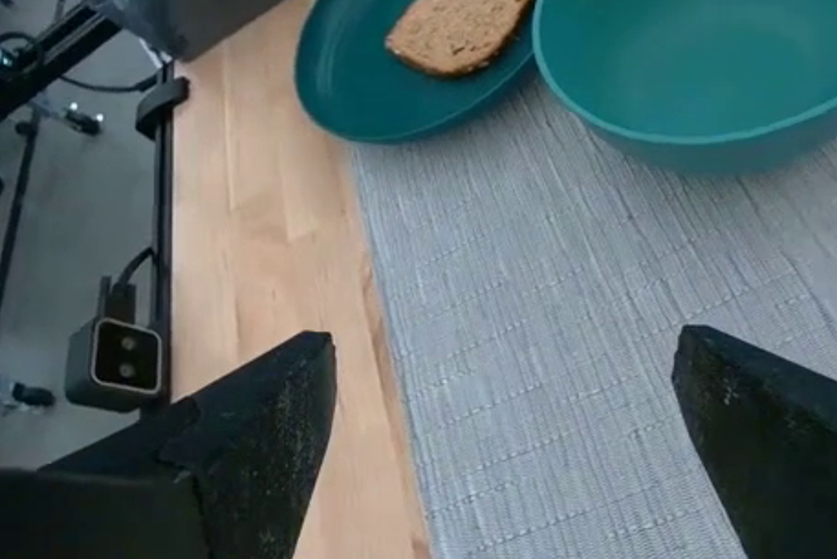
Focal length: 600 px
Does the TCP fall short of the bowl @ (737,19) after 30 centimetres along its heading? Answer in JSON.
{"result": false}
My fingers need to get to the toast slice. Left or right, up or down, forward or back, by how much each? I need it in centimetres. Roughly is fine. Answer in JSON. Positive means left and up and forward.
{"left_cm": 1, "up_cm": 5, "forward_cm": 29}
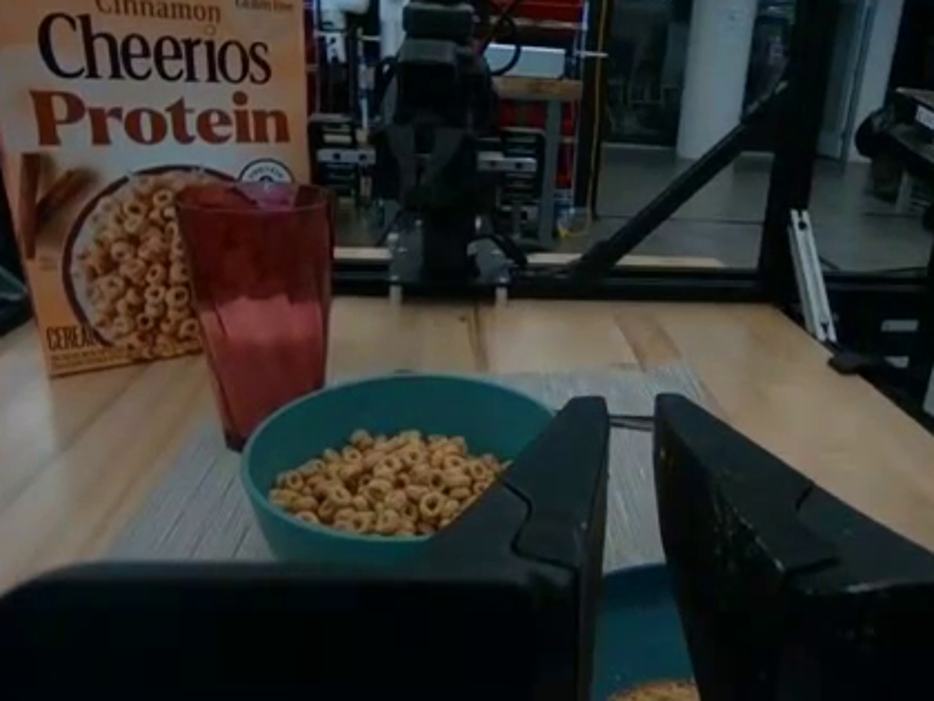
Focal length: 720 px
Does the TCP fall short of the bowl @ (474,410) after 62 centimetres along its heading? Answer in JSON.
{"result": false}
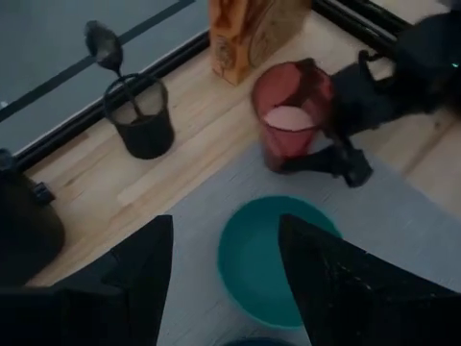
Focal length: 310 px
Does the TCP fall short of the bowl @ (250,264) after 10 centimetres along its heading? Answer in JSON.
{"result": true}
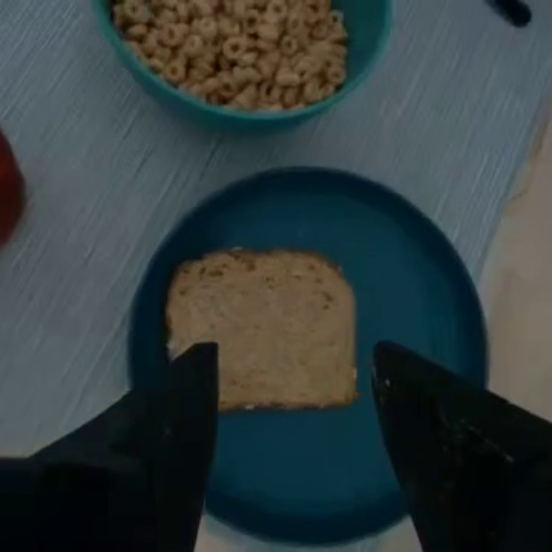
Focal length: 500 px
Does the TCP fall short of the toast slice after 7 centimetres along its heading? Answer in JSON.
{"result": true}
